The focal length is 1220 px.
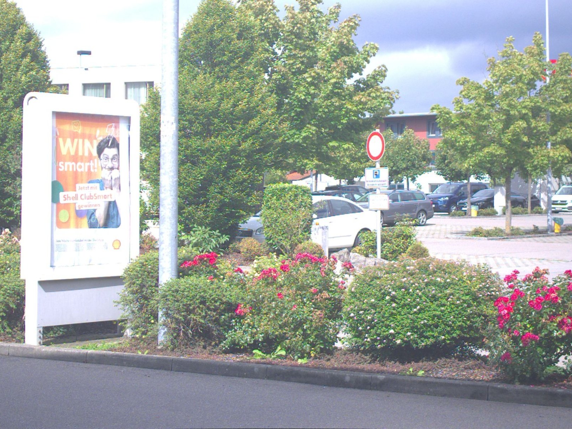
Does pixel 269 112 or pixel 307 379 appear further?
pixel 269 112

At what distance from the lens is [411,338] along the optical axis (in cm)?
1022

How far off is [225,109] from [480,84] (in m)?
16.8

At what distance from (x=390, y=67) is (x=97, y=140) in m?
19.9

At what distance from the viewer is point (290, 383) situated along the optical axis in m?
10.2

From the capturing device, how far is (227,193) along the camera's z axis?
2646 cm

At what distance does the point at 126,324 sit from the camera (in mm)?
14757

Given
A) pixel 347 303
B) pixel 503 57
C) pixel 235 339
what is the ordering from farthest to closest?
pixel 503 57 > pixel 235 339 > pixel 347 303

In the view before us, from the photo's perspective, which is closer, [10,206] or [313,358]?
[313,358]

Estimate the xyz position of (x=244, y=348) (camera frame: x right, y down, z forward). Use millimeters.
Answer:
(-408, 1299, 11997)

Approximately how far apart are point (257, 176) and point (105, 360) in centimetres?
1536

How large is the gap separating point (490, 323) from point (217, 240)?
16469 millimetres

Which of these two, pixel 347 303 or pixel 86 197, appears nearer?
pixel 347 303

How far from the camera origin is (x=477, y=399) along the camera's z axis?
9.36 m

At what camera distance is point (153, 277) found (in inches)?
498

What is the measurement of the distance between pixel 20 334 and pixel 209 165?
14.0m

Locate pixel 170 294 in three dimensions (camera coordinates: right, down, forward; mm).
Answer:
(-1100, 756, 11665)

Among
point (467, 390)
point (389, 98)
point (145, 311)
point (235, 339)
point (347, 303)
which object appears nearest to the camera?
point (467, 390)

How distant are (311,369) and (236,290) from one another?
1594 mm

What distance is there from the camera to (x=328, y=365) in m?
10.6

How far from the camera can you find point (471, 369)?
407 inches

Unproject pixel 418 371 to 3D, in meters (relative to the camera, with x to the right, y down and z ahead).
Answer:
(1.09, 1.28, 10.08)

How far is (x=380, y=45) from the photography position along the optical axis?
1234 inches
